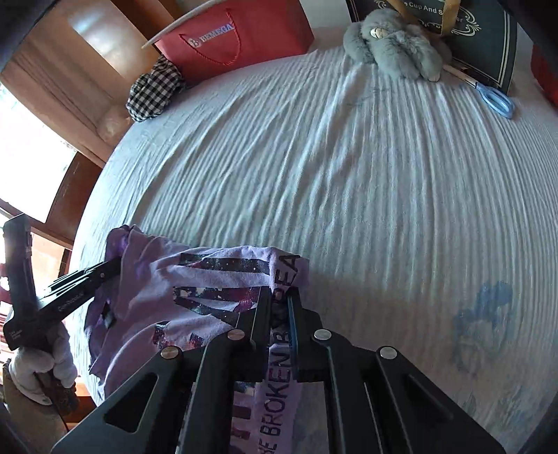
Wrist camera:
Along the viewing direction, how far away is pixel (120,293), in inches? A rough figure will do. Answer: about 7 in
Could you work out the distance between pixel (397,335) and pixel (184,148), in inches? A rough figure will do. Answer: about 13 in
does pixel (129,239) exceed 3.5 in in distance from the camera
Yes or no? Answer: yes
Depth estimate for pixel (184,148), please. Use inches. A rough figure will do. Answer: about 10 in
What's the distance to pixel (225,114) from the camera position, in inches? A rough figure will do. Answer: about 10 in
